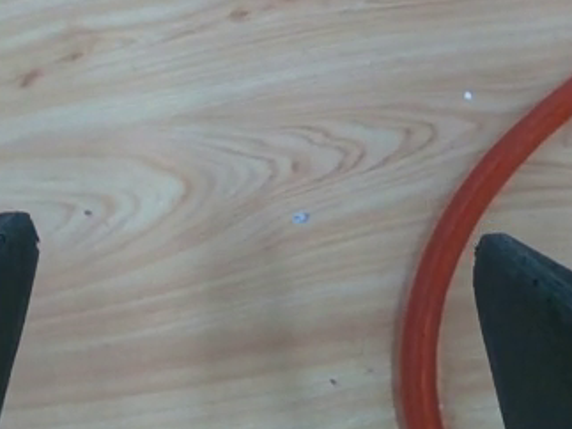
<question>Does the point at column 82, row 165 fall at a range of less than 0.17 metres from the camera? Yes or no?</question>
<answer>No</answer>
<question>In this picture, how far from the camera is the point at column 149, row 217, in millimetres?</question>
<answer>About 308 millimetres.</answer>
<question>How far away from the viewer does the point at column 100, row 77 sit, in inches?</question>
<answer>Estimated at 13 inches.</answer>
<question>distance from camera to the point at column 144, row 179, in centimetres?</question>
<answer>Estimated at 31 centimetres.</answer>
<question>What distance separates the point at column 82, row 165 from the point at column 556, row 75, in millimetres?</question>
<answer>Close to 197 millimetres.</answer>
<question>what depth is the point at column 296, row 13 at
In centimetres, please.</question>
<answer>Close to 32 centimetres.</answer>
